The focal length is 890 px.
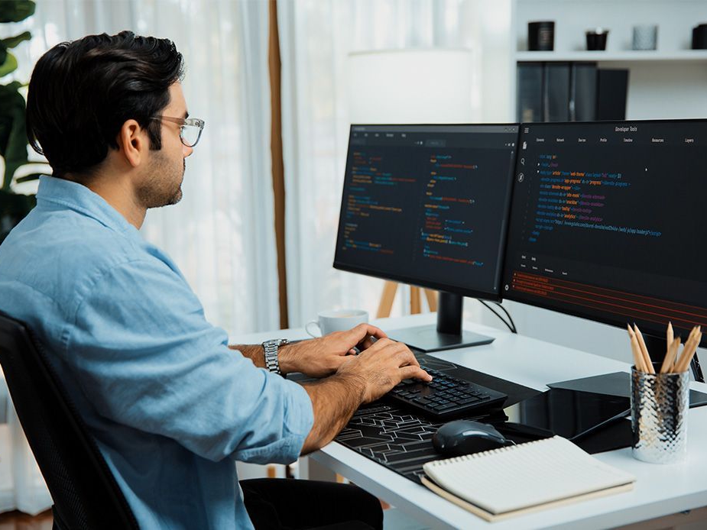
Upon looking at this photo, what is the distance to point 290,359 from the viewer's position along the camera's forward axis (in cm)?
161

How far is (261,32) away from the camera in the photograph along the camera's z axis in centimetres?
305

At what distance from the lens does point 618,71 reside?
3.13 meters

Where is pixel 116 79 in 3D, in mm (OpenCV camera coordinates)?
(-325, -254, 1215)

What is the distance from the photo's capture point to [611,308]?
150 centimetres

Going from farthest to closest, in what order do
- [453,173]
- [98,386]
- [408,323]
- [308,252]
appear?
[308,252] → [408,323] → [453,173] → [98,386]

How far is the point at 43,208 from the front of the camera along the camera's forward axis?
1241mm

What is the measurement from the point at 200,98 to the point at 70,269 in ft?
6.71

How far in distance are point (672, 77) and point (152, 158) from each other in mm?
2622

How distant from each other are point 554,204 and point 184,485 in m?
0.83

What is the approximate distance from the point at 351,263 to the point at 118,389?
1.04m

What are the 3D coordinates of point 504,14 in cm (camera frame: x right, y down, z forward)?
(54, -89, 315)

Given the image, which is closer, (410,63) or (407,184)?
(407,184)

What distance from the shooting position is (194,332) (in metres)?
1.11

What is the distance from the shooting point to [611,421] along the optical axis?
135 cm

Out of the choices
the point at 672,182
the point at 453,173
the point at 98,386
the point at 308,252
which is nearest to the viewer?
the point at 98,386

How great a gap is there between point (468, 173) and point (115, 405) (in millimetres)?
961

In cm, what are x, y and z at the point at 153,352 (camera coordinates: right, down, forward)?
(-24, 11, 108)

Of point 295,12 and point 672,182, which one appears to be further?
point 295,12

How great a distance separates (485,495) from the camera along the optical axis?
1.07 meters

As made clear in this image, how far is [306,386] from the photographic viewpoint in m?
1.32

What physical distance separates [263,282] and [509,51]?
46.6 inches
